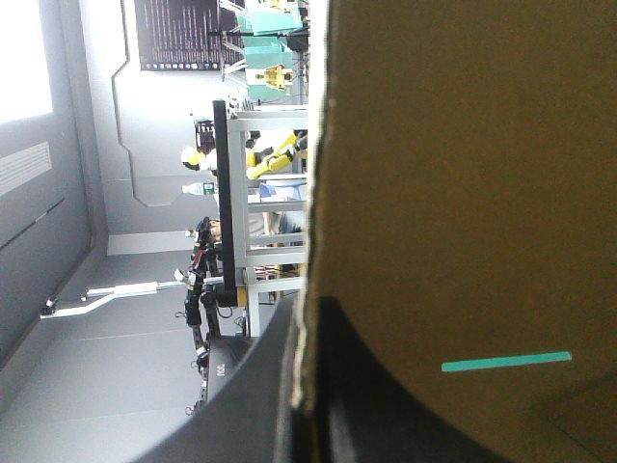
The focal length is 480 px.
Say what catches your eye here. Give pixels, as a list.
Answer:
- box [463,193]

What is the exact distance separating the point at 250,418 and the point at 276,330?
0.098 ft

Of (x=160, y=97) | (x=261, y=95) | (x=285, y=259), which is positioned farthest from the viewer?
(x=160, y=97)

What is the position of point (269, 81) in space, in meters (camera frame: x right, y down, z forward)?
(-0.257, -0.928, 3.508)

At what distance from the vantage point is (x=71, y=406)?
140.38 inches

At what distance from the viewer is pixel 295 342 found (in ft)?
0.305

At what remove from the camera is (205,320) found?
2.241 m

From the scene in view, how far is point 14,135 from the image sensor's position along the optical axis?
397.4 centimetres

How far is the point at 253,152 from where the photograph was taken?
3.596m

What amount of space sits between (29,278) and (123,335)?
3.166 ft

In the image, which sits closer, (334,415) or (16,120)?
(334,415)

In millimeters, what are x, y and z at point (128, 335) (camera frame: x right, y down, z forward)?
(-1554, 1131, 4246)

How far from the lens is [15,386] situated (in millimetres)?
3704

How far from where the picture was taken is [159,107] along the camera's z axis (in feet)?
17.144

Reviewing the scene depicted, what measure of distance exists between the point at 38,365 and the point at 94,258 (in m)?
1.698

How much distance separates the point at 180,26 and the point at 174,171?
156.1 cm

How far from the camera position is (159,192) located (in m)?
5.508

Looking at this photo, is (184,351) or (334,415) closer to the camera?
(334,415)
